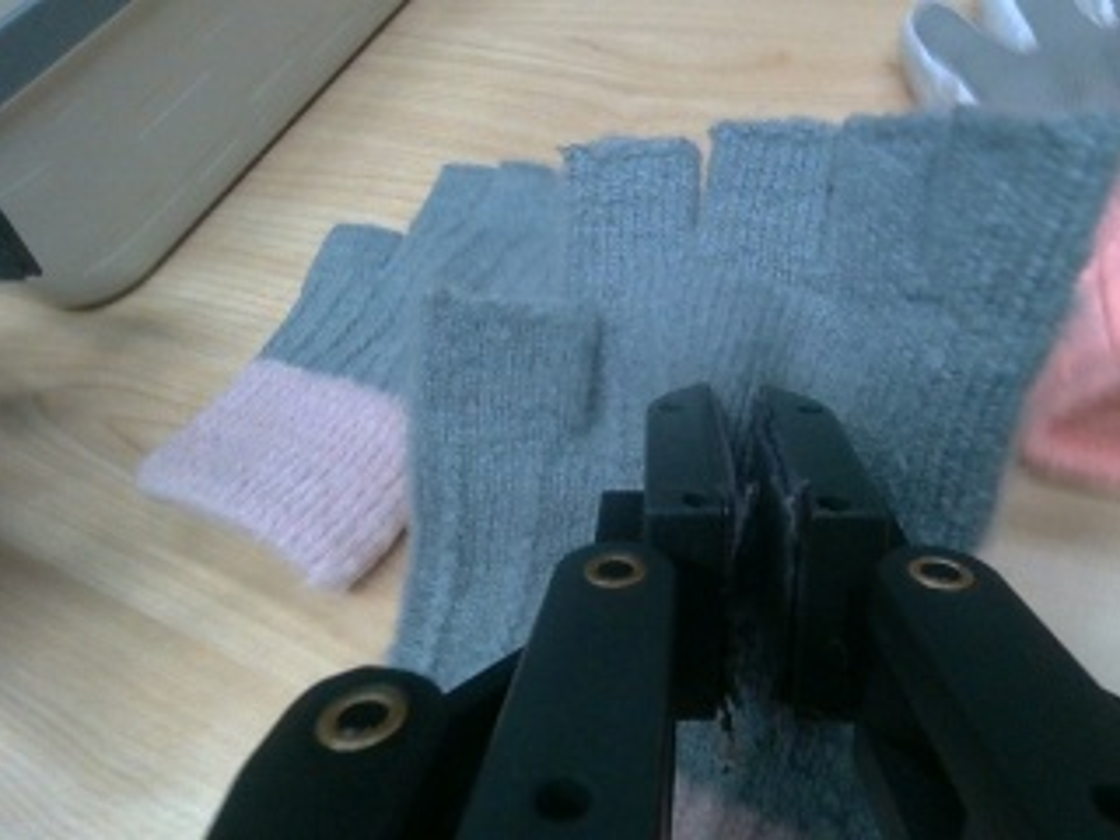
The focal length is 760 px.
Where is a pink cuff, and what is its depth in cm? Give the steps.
Location: (285, 463)
Edge pixels: (251, 534), (338, 378)
Size in the image = sqrt((338 - 251)^2 + (534 - 378)^2) = 179 px
Physical size: about 5.1 cm
Distance = focal length * physical size / size in the image = 760 * 5.1 / 179 = 21.7 cm
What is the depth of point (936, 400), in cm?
10.7
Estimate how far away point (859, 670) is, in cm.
7.6
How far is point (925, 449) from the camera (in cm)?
10.9
